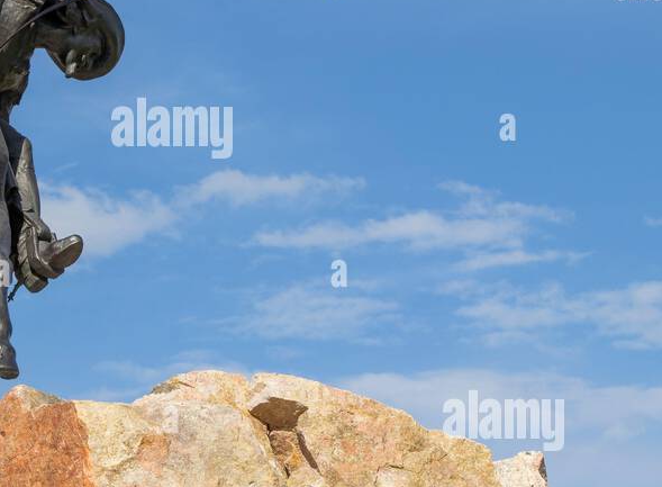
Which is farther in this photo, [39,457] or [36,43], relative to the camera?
[36,43]

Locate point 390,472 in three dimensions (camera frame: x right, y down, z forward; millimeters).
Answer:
(391, 1525, 11717)

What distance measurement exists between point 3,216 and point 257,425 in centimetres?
358

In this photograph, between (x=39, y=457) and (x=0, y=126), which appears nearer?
(x=39, y=457)

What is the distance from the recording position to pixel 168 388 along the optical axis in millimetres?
12147

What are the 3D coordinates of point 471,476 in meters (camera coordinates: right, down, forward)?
(0.94, 1.57, 11.91)

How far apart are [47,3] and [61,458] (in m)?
5.39

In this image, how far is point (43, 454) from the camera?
10.9m

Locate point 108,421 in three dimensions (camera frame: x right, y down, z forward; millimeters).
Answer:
(-1372, 1098, 10700)

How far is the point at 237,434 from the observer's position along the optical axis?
35.7 ft

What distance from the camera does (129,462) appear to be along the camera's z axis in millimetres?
10550

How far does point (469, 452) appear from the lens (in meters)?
12.1

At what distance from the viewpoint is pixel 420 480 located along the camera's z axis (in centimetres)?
1170

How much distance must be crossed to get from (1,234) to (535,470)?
4560 mm

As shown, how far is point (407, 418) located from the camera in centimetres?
1198

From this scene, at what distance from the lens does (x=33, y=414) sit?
11.2 metres

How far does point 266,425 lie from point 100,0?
5386 millimetres

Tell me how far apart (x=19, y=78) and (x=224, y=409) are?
17.2ft

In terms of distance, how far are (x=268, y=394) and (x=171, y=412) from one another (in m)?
1.03

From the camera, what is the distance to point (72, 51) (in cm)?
1557
